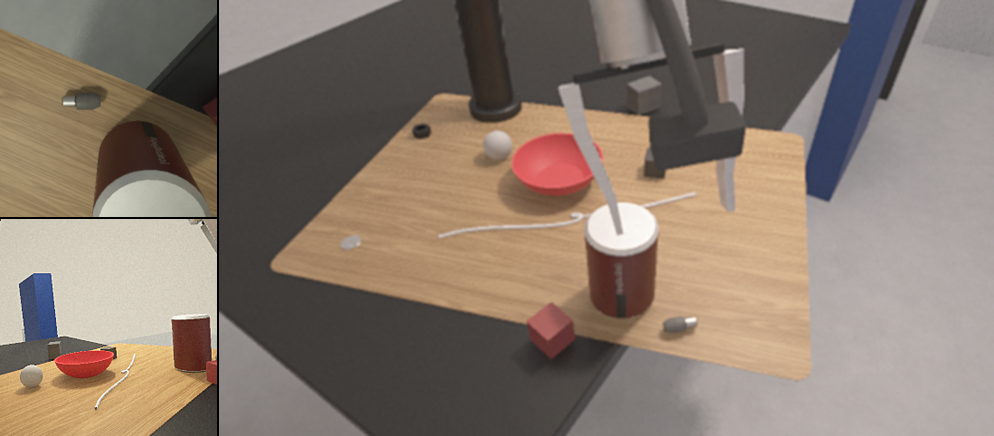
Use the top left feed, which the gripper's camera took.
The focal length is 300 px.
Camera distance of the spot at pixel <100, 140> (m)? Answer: 0.297m, roughly.
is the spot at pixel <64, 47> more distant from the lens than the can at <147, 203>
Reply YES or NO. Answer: YES
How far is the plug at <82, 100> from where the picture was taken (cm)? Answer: 27.0cm from the camera.
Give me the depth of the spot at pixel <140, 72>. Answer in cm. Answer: Depth: 102.0cm.
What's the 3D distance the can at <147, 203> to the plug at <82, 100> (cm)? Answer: It comes to 11.3cm.
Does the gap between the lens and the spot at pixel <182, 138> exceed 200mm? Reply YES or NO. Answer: YES
